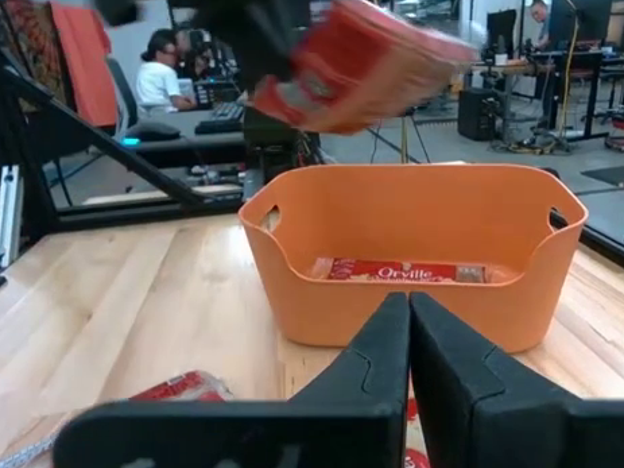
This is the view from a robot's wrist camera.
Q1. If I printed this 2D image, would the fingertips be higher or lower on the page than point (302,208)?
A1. Lower

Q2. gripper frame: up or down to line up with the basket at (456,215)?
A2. Down

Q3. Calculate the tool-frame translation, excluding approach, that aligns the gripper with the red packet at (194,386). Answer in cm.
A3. Left 14.3cm, down 16.5cm

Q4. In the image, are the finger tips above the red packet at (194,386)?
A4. Yes

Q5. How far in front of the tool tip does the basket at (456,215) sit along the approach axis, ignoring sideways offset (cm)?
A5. 36.2cm

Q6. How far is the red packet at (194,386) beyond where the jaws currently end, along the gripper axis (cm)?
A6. 16.6cm

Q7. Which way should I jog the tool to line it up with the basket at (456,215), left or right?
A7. Right

